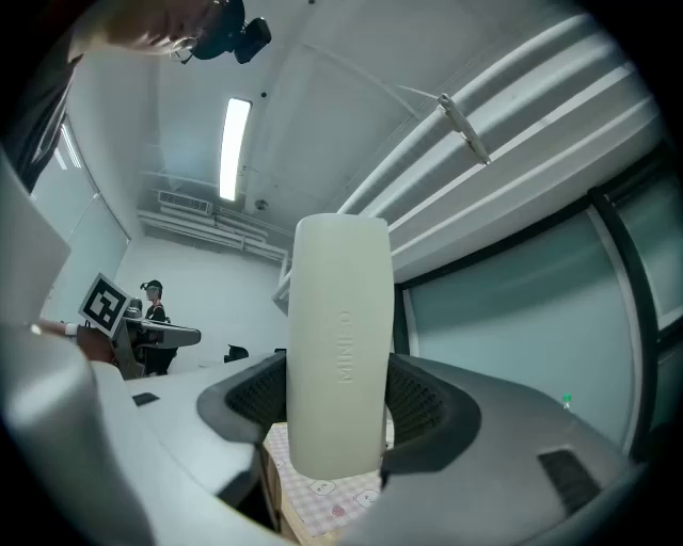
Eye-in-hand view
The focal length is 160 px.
[request] How much distance separates the camera from pixel (329, 143)?
A) 287 centimeters
B) 85 centimeters
C) 156 centimeters
[reply] C
[request] From the camera's point of view, is pixel (283, 157) or pixel (449, 284) farther away?
A) pixel (283, 157)
B) pixel (449, 284)
[reply] A
[request] pixel (280, 219) further than 200 centimeters from cam
A) No
B) Yes
[reply] B
[request] Distance from camera: which is greater, pixel (243, 293) or pixel (399, 145)?
A) pixel (243, 293)
B) pixel (399, 145)
[reply] A
